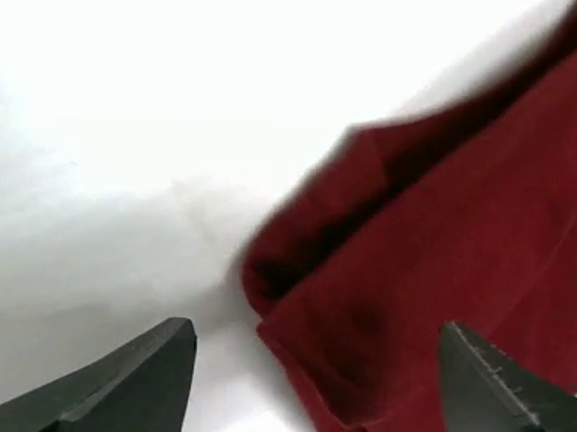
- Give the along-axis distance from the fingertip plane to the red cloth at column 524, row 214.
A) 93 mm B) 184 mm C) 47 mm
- C) 47 mm
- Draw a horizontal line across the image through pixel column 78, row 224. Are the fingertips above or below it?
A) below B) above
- A) below
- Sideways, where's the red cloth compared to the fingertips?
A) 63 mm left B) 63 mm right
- B) 63 mm right
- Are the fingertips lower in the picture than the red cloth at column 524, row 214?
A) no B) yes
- B) yes
